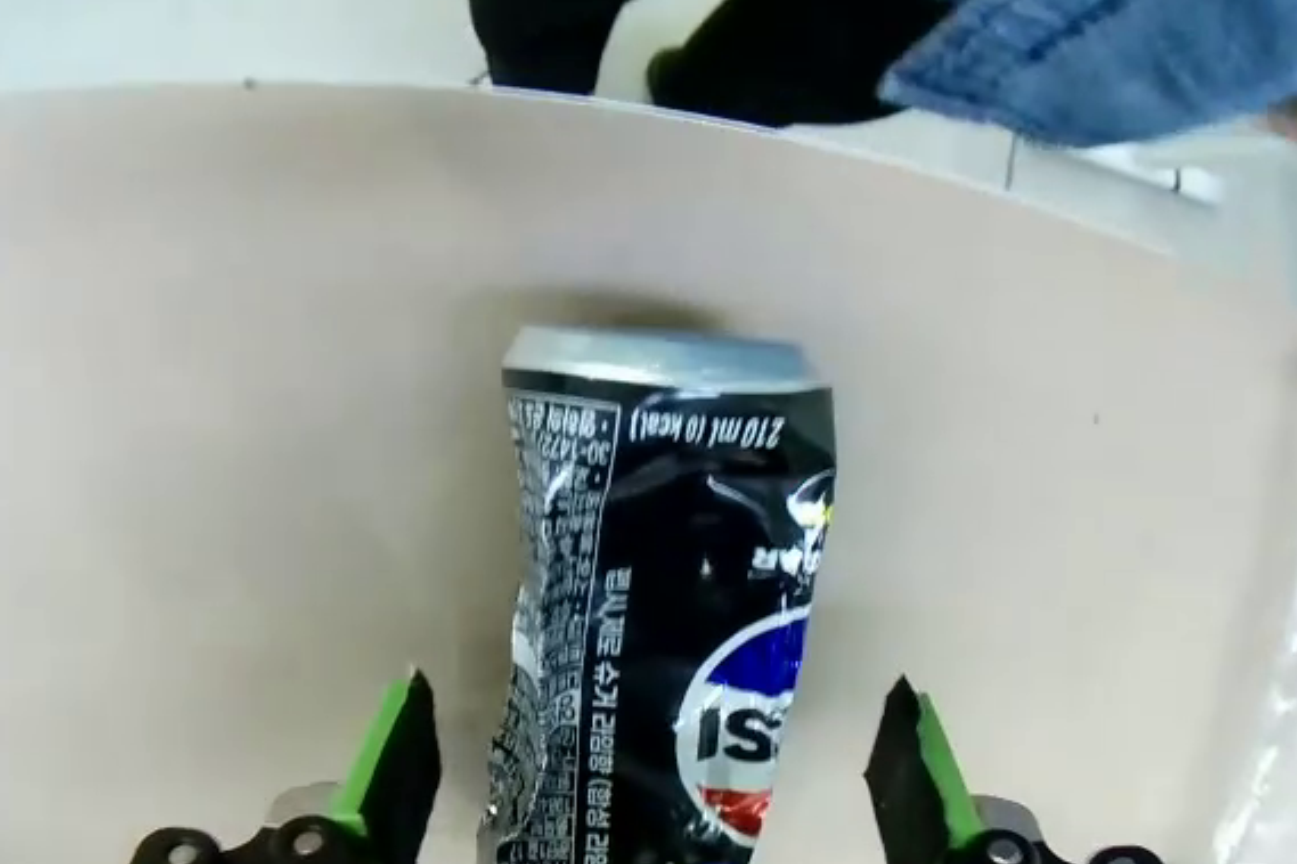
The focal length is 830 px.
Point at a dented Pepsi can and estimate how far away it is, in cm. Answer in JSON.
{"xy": [675, 452], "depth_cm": 11.6}
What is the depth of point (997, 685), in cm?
18.7
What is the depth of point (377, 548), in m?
0.15
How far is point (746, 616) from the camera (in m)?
0.12
